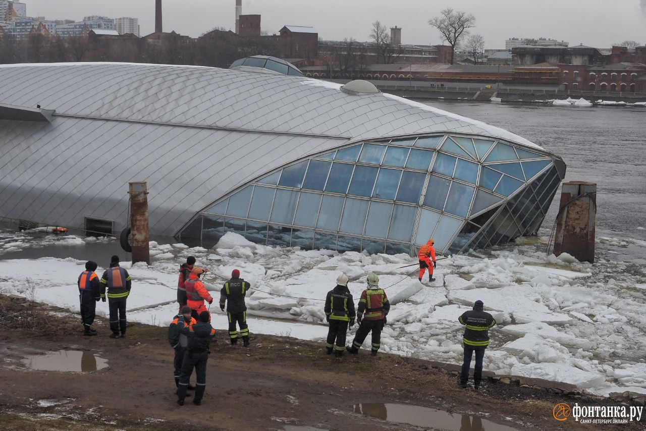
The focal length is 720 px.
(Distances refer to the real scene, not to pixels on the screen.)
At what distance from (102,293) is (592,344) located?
37.4 feet

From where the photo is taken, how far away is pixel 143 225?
2491 cm

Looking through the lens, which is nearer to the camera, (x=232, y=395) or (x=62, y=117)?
(x=232, y=395)

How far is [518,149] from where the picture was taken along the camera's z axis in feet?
92.5

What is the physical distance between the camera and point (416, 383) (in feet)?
46.1

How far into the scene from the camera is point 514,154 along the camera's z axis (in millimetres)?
27938

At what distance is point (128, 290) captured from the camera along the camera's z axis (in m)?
15.8

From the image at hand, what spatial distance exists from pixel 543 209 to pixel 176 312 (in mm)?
17514

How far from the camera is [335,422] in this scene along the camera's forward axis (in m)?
12.0

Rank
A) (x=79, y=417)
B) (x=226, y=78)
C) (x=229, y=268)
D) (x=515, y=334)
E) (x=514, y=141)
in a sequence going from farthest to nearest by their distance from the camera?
1. (x=226, y=78)
2. (x=514, y=141)
3. (x=229, y=268)
4. (x=515, y=334)
5. (x=79, y=417)

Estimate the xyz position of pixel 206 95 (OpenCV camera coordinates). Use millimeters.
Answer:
(-5113, -5291, 31859)

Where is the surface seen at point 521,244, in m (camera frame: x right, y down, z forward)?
(7.84, 1.13, 28.67)

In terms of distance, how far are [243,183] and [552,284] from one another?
12.1 metres

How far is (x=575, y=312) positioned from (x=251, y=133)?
15024 millimetres

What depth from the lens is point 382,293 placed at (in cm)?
1482

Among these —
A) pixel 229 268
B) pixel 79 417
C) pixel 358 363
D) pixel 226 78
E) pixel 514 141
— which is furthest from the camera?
pixel 226 78

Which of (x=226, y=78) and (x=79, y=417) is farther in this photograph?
(x=226, y=78)

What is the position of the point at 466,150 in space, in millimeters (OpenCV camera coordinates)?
(5361, -2440, 27062)

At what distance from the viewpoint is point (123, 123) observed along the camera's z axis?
3133 centimetres

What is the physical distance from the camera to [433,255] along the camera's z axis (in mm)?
21797

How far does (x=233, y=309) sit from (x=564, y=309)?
973cm

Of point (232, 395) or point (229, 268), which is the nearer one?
point (232, 395)

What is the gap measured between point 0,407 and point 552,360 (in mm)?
11193
